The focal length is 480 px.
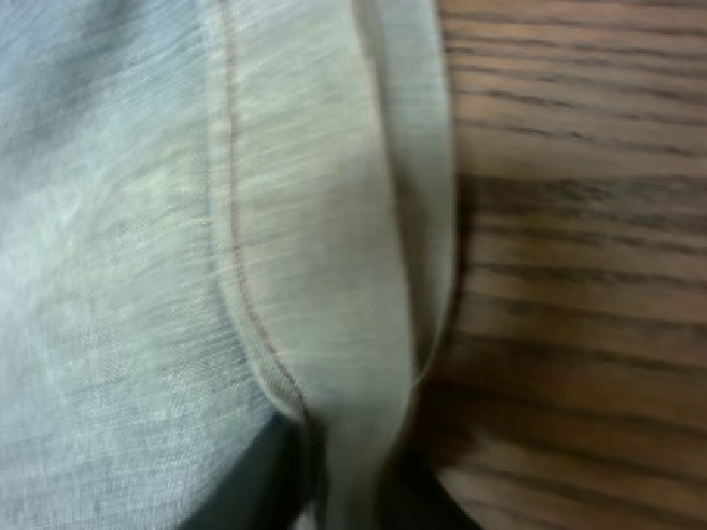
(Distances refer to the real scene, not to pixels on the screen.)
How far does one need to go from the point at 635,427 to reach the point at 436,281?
0.049 metres

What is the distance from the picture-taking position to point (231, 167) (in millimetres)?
109

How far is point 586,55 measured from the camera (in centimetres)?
9.6

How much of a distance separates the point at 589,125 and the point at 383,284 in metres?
0.052

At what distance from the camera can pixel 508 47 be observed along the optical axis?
99 mm

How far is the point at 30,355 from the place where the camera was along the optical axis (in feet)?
0.421

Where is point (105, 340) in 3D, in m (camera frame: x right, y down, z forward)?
(-0.065, 0.020, 0.121)

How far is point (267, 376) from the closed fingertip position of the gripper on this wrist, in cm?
2.1

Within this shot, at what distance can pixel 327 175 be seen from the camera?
4.07 inches

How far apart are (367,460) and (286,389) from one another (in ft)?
0.075

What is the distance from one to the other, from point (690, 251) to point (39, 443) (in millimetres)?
166

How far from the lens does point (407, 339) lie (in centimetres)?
10.2

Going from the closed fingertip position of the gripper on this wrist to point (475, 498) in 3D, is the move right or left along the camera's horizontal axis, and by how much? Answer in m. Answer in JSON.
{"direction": "right", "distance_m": 0.032}

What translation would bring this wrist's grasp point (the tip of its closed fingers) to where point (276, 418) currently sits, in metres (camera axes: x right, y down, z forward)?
(-0.009, -0.006, -0.008)

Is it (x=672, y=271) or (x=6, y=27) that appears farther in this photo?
(x=6, y=27)

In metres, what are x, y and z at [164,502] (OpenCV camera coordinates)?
(-0.049, 0.062, 0.121)

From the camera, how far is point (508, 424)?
0.346 feet

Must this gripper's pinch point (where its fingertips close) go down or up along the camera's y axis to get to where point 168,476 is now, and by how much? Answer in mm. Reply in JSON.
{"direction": "down", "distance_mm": 20}

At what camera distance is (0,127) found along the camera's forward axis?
0.417 ft

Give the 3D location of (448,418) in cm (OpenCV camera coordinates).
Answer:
(2.1, 3.5, 10.9)

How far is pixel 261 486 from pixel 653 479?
0.270ft

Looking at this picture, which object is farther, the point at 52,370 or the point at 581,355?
the point at 52,370

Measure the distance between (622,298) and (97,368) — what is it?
0.125 meters

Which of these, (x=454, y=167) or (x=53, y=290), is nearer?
(x=454, y=167)

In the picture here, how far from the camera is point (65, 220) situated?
0.404ft
